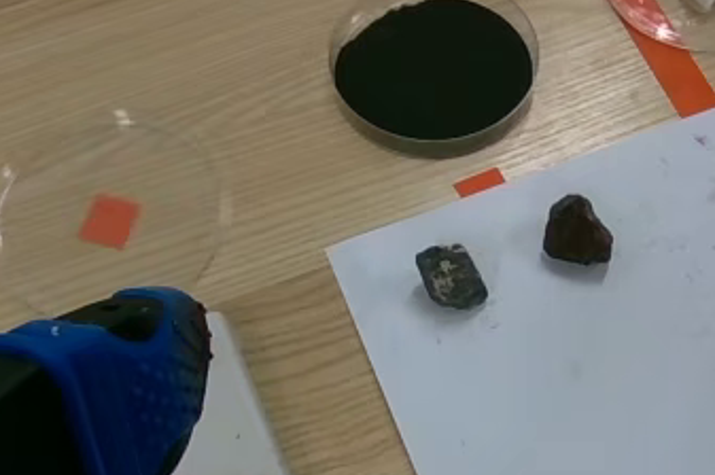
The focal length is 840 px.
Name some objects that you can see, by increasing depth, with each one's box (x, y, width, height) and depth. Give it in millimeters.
- dark rock: [416, 244, 72, 66]; 302 mm
- dark rock: [543, 195, 70, 70]; 314 mm

